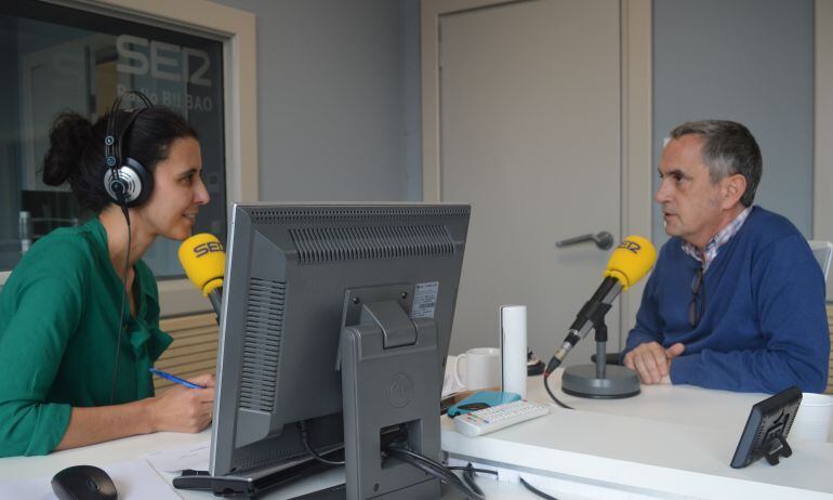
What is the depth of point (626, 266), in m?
1.499
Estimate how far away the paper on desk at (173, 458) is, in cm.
116.6
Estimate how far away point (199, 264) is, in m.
1.224
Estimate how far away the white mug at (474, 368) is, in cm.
167.2
